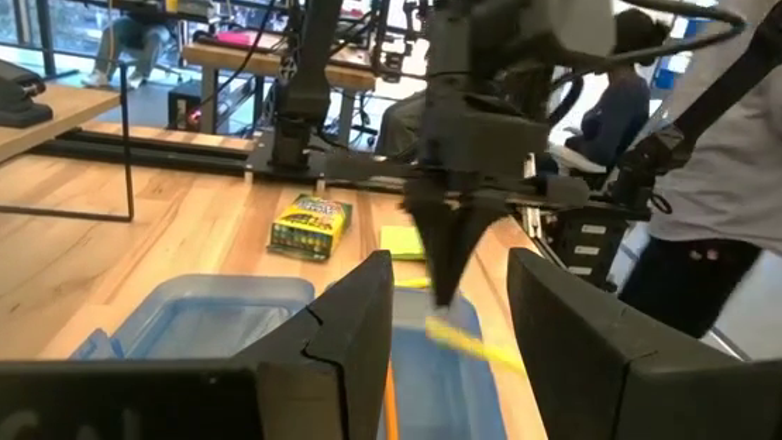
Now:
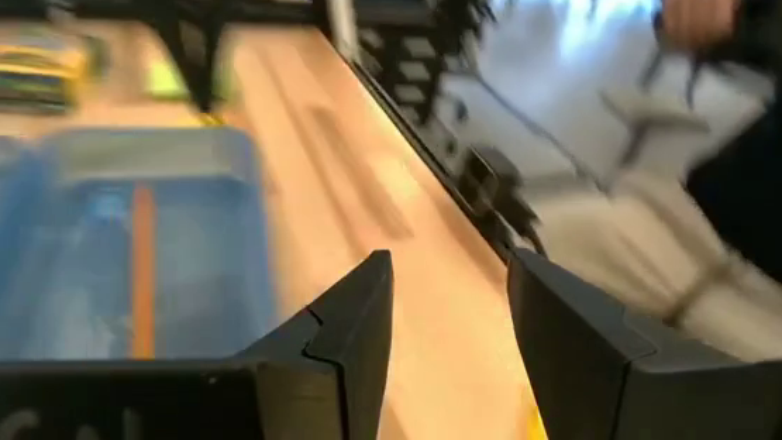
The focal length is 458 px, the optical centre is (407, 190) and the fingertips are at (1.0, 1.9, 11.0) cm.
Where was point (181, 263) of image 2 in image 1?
[415, 407]
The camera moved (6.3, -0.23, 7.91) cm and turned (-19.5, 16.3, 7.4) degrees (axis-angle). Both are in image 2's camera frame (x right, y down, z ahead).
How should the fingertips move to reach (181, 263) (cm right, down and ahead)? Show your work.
Match in image 1: (415, 407)
Lens distortion: small
With the camera's turn undone = (415, 407) rotated by (19.5, -16.3, -7.4) degrees = (303, 245)
Disparity in x = 303 − 181 = 122 px
Pixels from centre = 303 − 407 = -104 px
Depth = (focal length × move right − pixels from centre × move ahead) / disparity = (458 × 6.3 − (-104) × 7.91) / 122 = (2885.4 − (-822.64)) / 122 = 3708.04 / 122 = 30.4 cm
Right of the camera ≈ -15.2 cm
Down from the camera ≈ 4.9 cm
From the fingertips = (right, down, depth) − fingertips = (-15.2, 4.9, 30.4) − (1.0, 1.9, 11.0) = (-16.2, 3.0, 19.4) cm
Between the fingers? no
